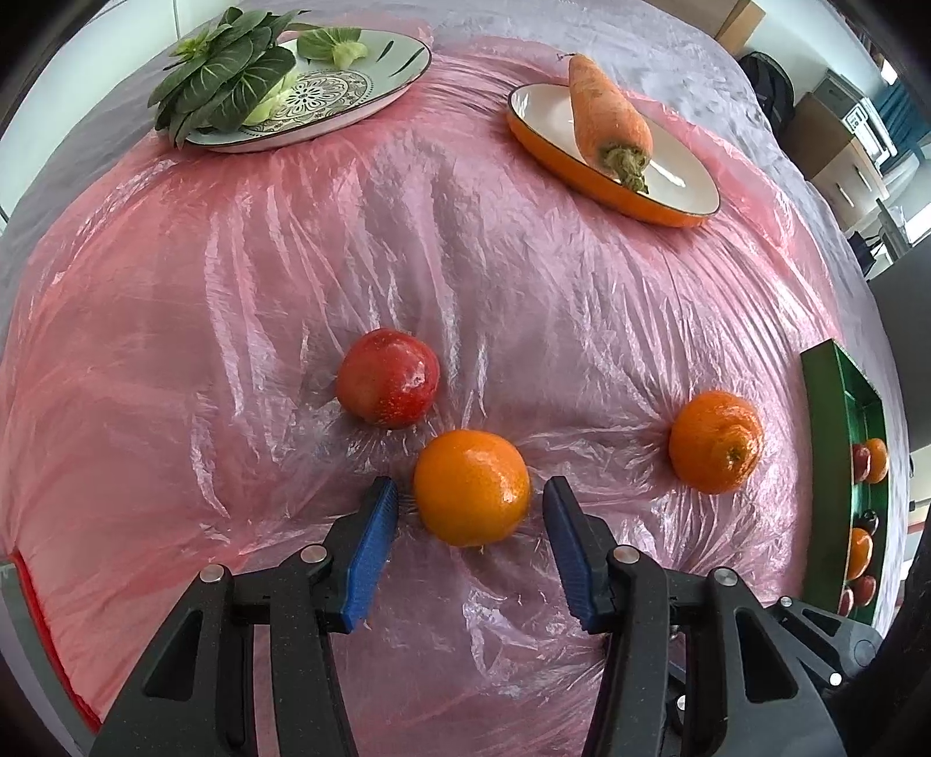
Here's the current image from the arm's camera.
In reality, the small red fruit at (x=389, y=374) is 3.1cm wide.
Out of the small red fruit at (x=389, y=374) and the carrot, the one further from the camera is the carrot.
